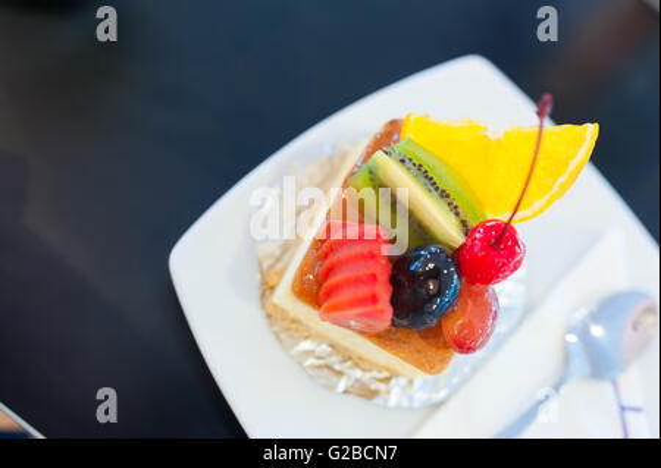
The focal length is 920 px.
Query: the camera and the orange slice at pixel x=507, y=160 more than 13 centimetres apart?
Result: yes
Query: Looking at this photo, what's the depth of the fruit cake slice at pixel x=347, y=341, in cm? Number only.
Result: 32.0
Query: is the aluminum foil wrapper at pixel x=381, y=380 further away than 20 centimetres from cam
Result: yes
